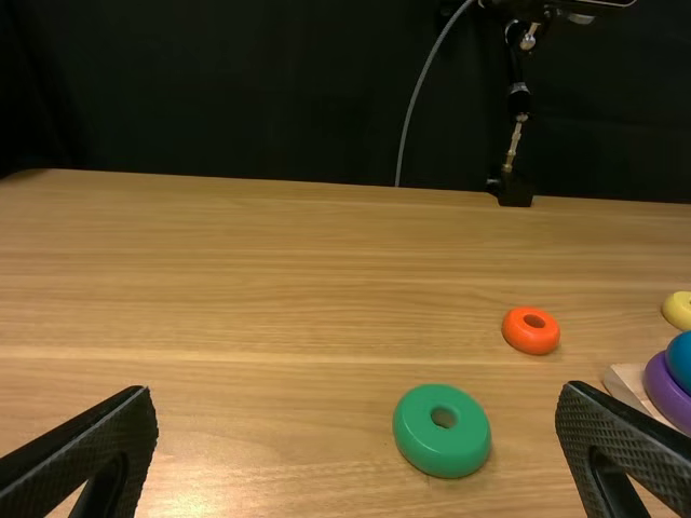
Q: Camera-wise, the spot at [338, 250] or the spot at [377, 455], which is closer?
A: the spot at [377, 455]
Q: Give me the range from the camera to the spot at [102, 436]. Roughly is fine. Spell it out.
A: seven centimetres
Q: With the spot at [579, 449] as zero, what's the depth of the spot at [346, 421]? Roughly is fine. Spell it out.
A: nineteen centimetres
